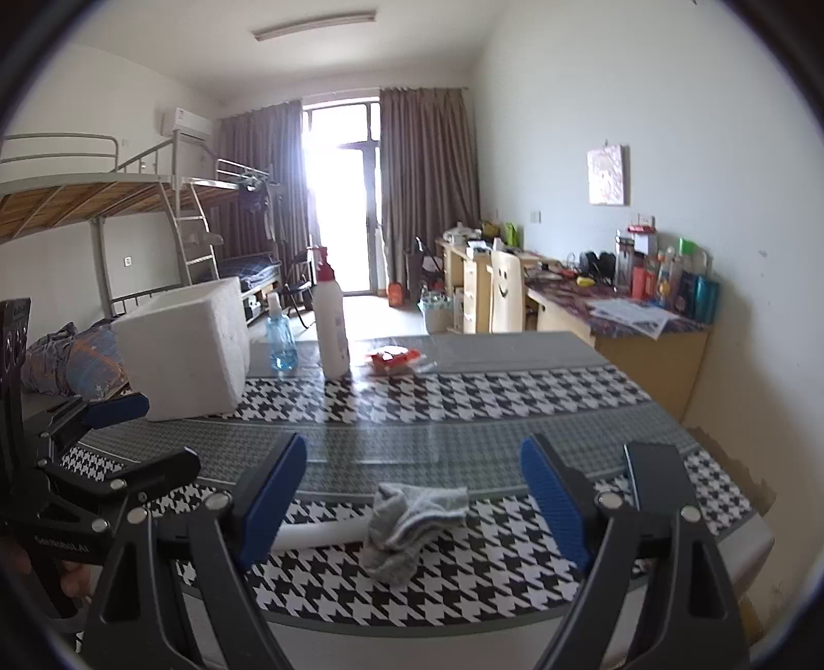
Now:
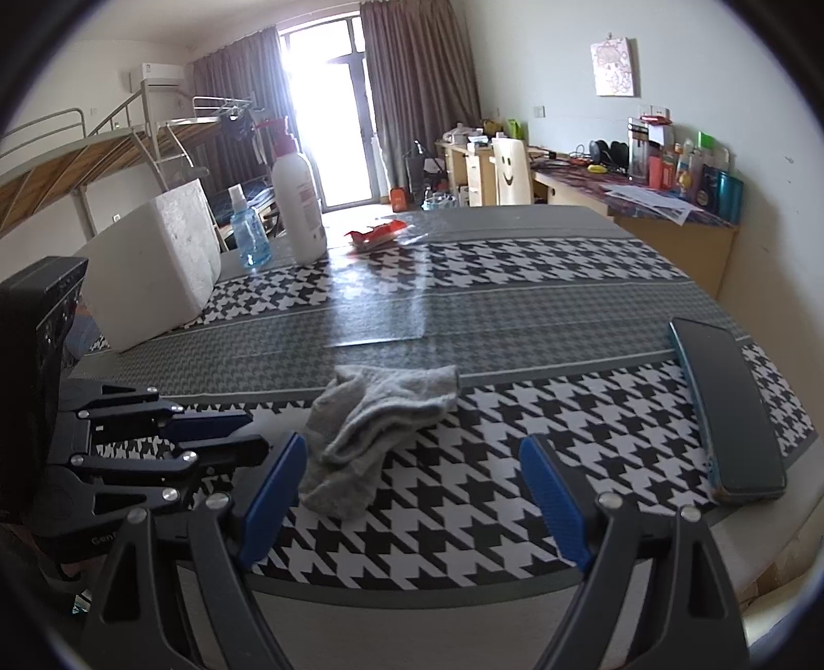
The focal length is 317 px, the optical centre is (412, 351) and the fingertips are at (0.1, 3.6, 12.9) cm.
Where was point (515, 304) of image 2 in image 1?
[506, 436]
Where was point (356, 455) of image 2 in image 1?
[408, 545]
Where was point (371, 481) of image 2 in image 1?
[414, 561]
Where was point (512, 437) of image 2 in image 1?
[501, 534]
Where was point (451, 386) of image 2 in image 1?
[465, 502]
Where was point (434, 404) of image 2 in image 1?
[458, 515]
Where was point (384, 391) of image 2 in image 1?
[423, 505]
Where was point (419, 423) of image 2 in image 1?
[445, 526]
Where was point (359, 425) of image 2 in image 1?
[410, 527]
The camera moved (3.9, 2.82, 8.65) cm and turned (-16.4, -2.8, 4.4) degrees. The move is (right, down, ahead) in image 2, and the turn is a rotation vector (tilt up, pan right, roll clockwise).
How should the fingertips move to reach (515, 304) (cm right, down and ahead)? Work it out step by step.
In image 1: (506, 436)
Lens distortion: too large to triangulate
Depth by eye ≈ 25.6 cm
Right of the camera ≈ 8.7 cm
Down from the camera ≈ -4.0 cm
From the fingertips = (right, down, depth) − fingertips = (8.7, -4.0, 25.6) − (0.1, 3.6, 12.9) = (8.6, -7.6, 12.7) cm
If I closed now, would that point be between the fingertips? no
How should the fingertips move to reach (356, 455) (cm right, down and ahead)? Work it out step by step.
In image 1: (408, 545)
Lens distortion: too large to triangulate
Depth by eye ≈ 13.3 cm
Right of the camera ≈ -2.5 cm
Down from the camera ≈ 4.6 cm
From the fingertips = (right, down, depth) − fingertips = (-2.5, 4.6, 13.3) − (0.1, 3.6, 12.9) = (-2.6, 1.0, 0.4) cm
If I closed now, would that point be between the fingertips? maybe
